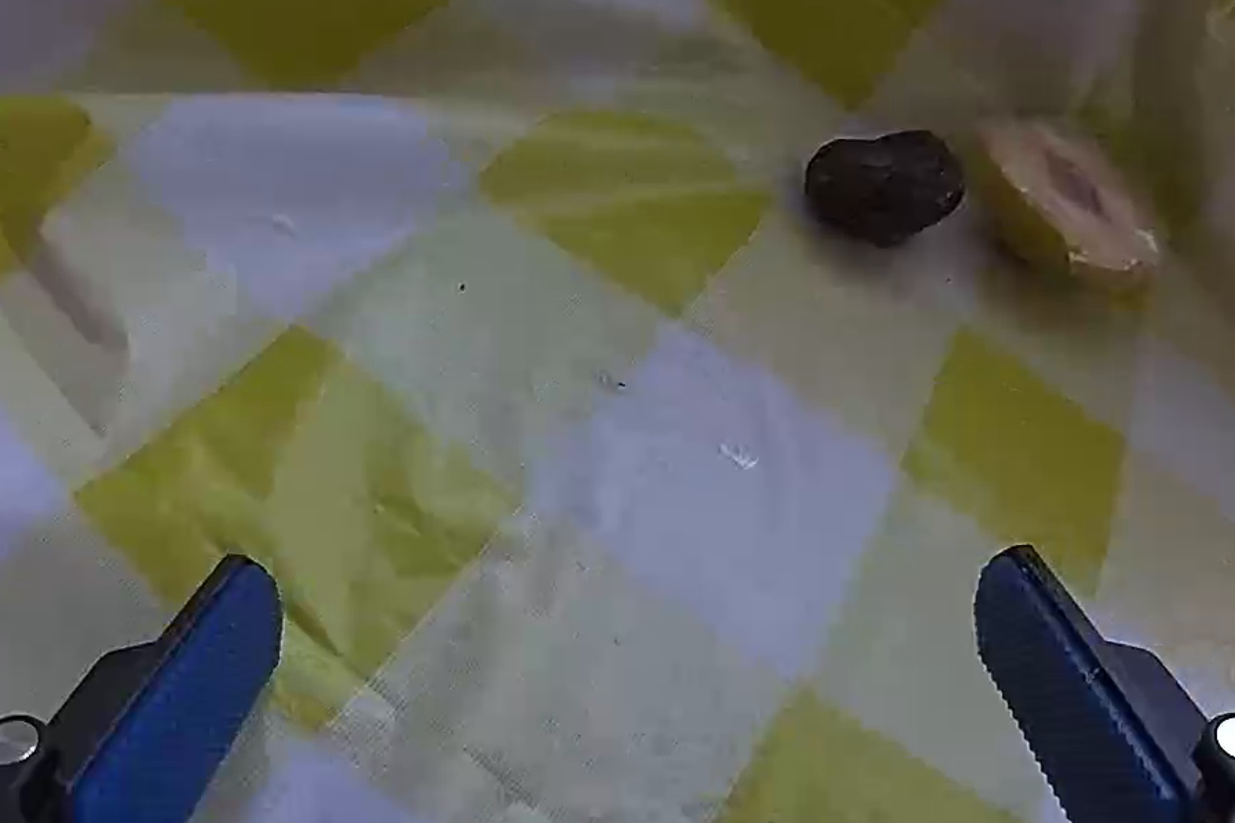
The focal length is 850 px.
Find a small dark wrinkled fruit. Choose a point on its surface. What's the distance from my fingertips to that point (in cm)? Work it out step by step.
Where the fingertips would meet: pixel (629, 547), depth ≈ 13.1 cm
Small dark wrinkled fruit: pixel (896, 185), depth ≈ 20.4 cm
Forward = object depth - fingertip depth = 20.4 - 13.1 = 7.3 cm
Right of the fingertips ≈ 6.7 cm
Down from the fingertips ≈ -7.0 cm
Total distance = sqrt(forward^2 + right^2 + down^2) = sqrt(7.3^2 + 6.7^2 + (-7.0)^2) = 12.1 cm
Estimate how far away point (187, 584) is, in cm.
11.7
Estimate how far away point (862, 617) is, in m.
0.148
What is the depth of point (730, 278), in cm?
19.7
